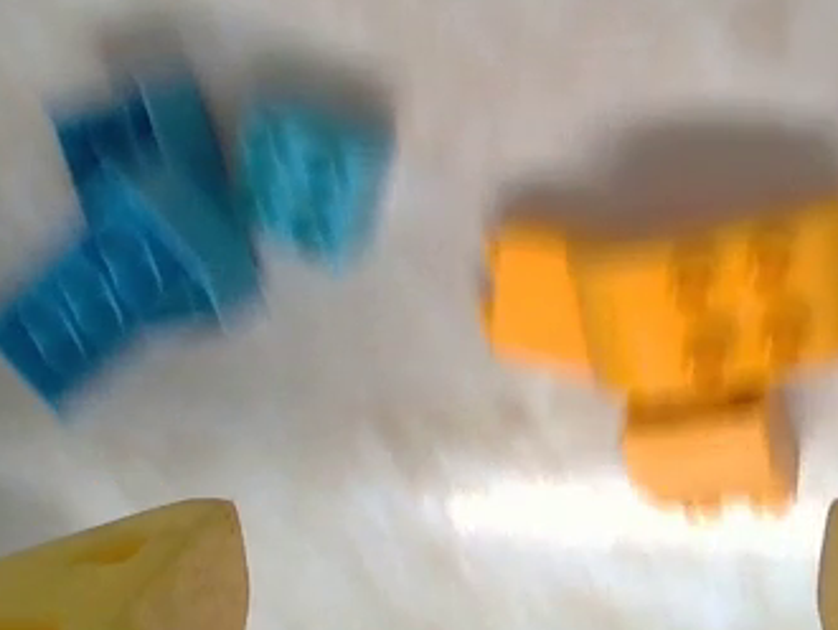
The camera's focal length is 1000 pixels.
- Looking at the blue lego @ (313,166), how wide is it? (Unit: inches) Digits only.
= 1.4
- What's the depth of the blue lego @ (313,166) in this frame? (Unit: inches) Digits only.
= 9.2
